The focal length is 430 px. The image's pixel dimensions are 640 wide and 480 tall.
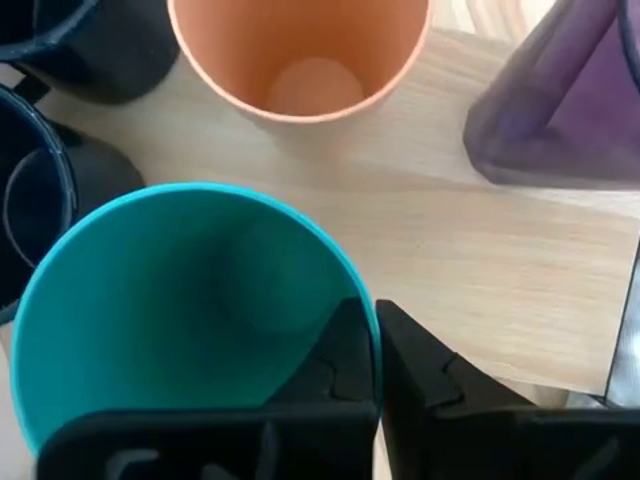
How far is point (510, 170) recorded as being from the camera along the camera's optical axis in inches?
8.72

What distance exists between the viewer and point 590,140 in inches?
5.37

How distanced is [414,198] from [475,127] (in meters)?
0.055

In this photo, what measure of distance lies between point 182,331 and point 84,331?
0.041m

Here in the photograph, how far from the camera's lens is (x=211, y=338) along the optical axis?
0.156 m

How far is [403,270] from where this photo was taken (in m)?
0.271

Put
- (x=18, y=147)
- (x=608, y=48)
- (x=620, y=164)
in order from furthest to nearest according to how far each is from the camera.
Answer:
(x=18, y=147)
(x=620, y=164)
(x=608, y=48)

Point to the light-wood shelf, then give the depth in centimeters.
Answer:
[520, 272], 27.3 centimeters

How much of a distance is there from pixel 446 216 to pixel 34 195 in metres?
0.248

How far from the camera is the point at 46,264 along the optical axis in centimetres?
8.9

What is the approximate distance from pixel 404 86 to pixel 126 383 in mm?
231

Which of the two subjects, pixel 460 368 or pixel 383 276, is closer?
pixel 460 368

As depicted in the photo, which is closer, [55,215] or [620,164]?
[620,164]

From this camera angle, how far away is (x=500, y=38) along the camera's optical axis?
0.886 feet

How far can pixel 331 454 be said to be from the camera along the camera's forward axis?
0.035m

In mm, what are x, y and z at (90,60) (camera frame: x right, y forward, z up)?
(-105, 200, 82)

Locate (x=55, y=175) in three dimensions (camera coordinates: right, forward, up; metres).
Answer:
(-0.153, 0.253, 0.037)

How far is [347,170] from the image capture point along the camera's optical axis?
269 mm
